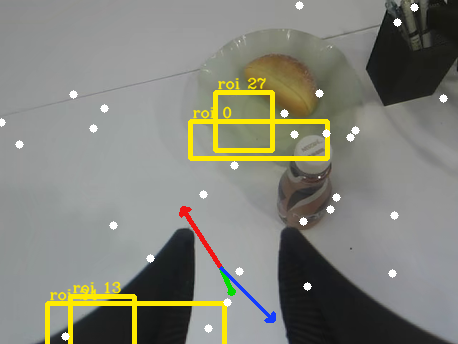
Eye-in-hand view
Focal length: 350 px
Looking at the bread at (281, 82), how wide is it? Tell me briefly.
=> The bread at (281, 82) has a width of 65 millimeters.
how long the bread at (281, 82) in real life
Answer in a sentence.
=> The object referred to as the bread at (281, 82) is roughly 111 millimeters long.
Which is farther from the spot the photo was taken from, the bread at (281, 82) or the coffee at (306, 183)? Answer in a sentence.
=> Measured from the camera, the farther of the bread at (281, 82) and the coffee at (306, 183) is the bread.
